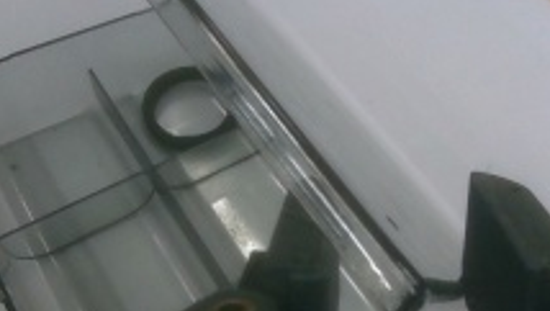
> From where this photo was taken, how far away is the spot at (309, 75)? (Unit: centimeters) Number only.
29.5
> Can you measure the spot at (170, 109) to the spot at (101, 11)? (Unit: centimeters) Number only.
7.7
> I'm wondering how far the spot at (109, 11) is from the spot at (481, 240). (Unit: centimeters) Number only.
27.1
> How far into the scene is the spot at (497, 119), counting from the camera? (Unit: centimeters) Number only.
28.3
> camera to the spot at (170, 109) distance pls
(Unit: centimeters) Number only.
27.7
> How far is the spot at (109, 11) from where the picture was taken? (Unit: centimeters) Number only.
31.3
